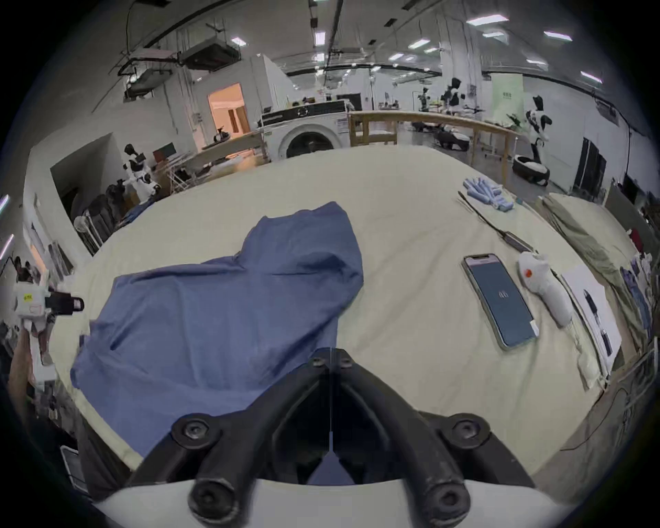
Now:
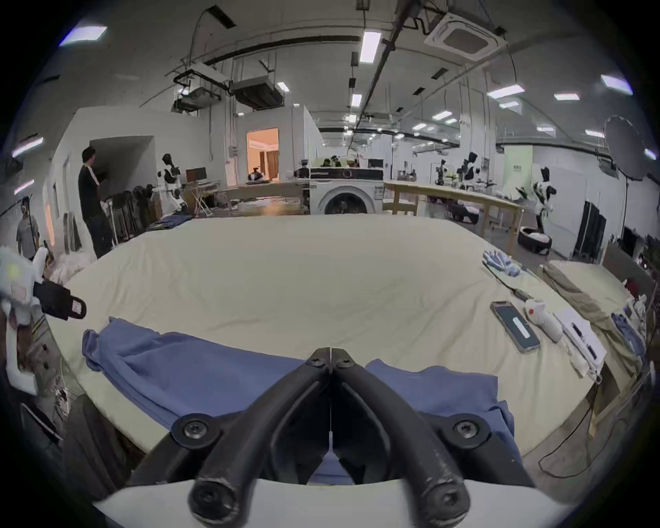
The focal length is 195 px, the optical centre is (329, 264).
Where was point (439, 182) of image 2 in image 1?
[423, 109]
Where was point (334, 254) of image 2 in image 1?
[261, 209]
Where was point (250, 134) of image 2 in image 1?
[212, 96]
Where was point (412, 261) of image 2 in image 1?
[357, 201]
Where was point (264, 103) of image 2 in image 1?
[219, 62]
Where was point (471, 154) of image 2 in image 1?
[454, 79]
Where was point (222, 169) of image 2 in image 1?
[191, 139]
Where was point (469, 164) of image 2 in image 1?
[453, 90]
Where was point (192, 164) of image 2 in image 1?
[158, 144]
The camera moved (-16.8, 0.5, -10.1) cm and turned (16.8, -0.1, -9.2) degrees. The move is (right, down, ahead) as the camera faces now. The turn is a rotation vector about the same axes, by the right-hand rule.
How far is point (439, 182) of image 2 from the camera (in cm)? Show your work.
In image 1: (423, 109)
Lens distortion: too large to triangulate
Depth ~ 543.2 cm
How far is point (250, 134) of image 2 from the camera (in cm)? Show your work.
In image 1: (212, 96)
Lens distortion: too large to triangulate
Depth ~ 527.3 cm
